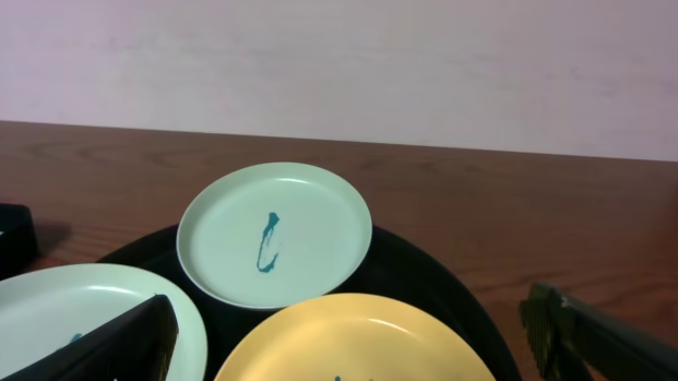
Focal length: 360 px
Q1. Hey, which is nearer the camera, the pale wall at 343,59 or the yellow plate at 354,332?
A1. yellow plate

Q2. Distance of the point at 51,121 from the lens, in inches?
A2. 24.7

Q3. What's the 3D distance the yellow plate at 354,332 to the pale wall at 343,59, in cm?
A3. 41.2

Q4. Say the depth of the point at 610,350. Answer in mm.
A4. 65

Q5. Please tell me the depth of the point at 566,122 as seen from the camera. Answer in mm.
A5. 573

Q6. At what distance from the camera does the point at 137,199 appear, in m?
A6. 0.429

